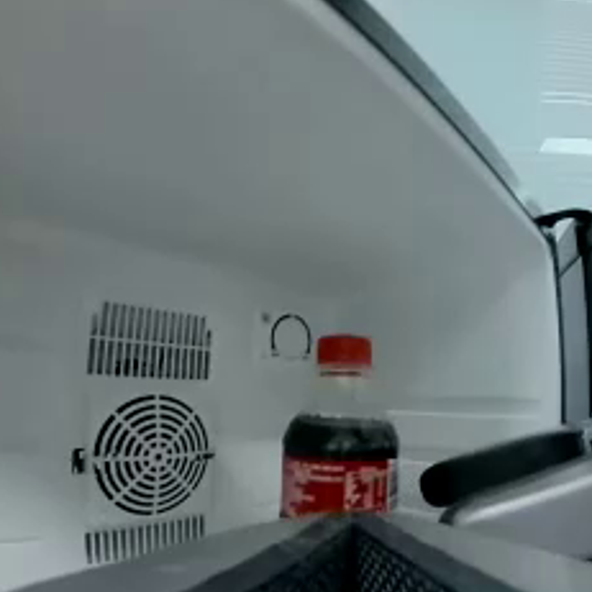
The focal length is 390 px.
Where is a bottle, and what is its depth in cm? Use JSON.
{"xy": [337, 442], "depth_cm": 18.4}
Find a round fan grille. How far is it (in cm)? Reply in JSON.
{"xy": [144, 449], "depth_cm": 22.7}
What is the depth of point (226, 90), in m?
0.115
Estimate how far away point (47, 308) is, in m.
0.193
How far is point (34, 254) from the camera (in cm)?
18.7
